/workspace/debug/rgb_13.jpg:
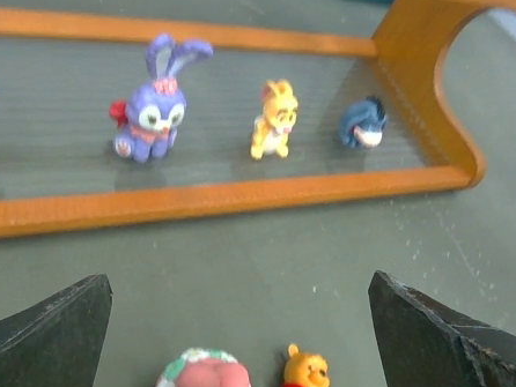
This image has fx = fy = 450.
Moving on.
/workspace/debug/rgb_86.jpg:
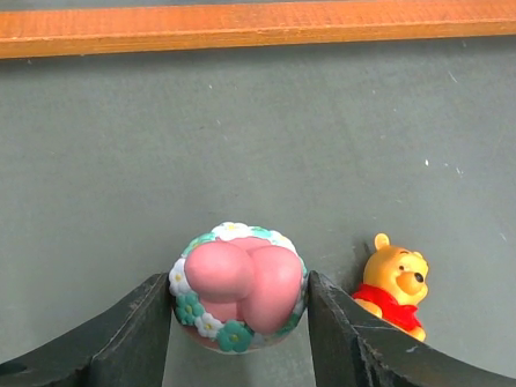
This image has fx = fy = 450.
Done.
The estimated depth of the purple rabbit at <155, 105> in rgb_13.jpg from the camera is 26 cm.
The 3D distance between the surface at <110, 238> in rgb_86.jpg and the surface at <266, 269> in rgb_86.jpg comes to 8 cm.
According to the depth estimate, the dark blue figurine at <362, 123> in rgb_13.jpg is 36 cm from the camera.
